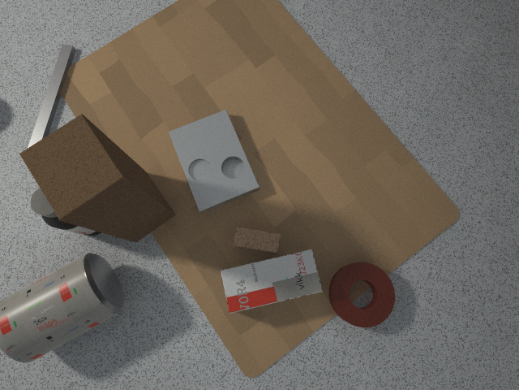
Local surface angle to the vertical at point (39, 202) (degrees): 90°
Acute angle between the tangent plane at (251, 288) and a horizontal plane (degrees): 0°
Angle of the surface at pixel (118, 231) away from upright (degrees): 0°
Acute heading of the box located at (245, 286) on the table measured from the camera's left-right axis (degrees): 13°
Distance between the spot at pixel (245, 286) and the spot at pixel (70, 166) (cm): 21.1 centimetres
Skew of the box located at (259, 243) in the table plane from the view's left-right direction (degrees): 9°
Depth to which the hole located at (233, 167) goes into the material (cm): 1.2 centimetres
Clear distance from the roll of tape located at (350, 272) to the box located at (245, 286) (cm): 1.3 centimetres
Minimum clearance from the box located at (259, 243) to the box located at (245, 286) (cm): 0.5 centimetres
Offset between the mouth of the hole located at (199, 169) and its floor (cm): 0.4 centimetres
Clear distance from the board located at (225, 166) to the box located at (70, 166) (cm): 2.9 centimetres
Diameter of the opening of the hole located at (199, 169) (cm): 2.8 centimetres
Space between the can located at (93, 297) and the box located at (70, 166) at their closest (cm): 3.6 centimetres
